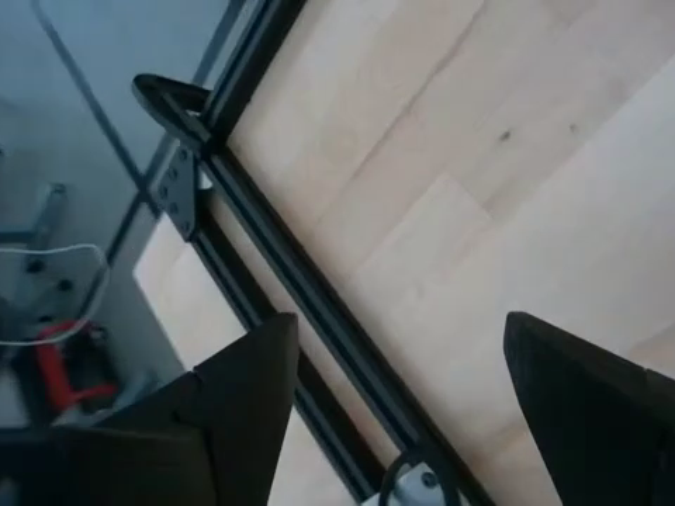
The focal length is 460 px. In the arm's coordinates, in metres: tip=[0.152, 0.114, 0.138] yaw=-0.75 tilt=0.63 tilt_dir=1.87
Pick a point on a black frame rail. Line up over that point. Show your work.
Black frame rail: pixel (196, 113)
Spot straight below the gripper: (540, 279)
Gap right in the image ≈ -0.267 m
Gap up in the image ≈ 0.123 m
Image right, in the arm's axes = (cos(yaw), sin(yaw)) = (cos(-0.75), sin(-0.75)) = (0.732, -0.682)
Image up, in the arm's axes = (-sin(yaw), cos(yaw)) = (0.682, 0.732)
Move = gap right × image right + gap up × image up = -0.267 × (0.732, -0.682) + 0.123 × (0.682, 0.732) = (-0.112, 0.272) m
New position = tip + move = (0.152, 0.114) + (-0.112, 0.272) = (0.040, 0.386) m
Length of the move = √((-0.112)² + 0.272²) = 0.294 m
Lined up before the move (within 0.02 m)? 0.294 ≥ 0.02, so no
